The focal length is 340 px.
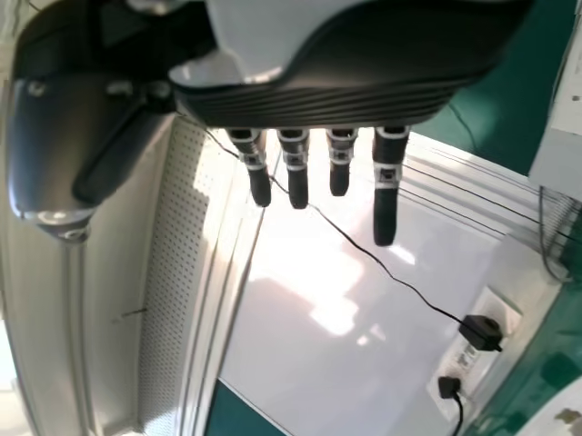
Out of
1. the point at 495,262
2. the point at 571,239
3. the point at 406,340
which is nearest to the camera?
the point at 571,239

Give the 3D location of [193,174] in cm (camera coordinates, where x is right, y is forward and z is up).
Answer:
(-31.4, 88.2, 11.8)

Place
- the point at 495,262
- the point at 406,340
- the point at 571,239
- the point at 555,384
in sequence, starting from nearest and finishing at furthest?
the point at 555,384 → the point at 571,239 → the point at 495,262 → the point at 406,340

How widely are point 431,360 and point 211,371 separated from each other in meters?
0.672

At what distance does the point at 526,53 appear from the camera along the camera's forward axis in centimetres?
47.2

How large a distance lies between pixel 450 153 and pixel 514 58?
0.206 m

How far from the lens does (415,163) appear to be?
2.014 feet

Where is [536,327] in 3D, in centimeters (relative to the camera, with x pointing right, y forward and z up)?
(32.5, 41.6, -15.7)

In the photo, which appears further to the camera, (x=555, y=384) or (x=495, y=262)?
(x=495, y=262)

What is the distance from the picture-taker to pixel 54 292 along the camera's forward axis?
0.763 meters

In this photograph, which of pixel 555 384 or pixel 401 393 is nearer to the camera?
pixel 555 384

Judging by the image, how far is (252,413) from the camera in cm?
93.4

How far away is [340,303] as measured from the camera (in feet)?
2.403

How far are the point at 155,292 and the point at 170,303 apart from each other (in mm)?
85

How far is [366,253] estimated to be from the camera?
68.7cm

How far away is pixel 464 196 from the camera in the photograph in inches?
22.55

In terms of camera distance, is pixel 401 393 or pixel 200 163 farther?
pixel 200 163

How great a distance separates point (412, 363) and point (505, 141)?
0.467m

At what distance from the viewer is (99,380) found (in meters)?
1.013

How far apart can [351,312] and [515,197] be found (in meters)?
0.405

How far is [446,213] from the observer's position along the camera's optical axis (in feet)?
1.948

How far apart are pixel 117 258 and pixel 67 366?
1.340 ft

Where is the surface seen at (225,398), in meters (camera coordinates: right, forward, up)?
(-0.272, 0.990, -0.574)
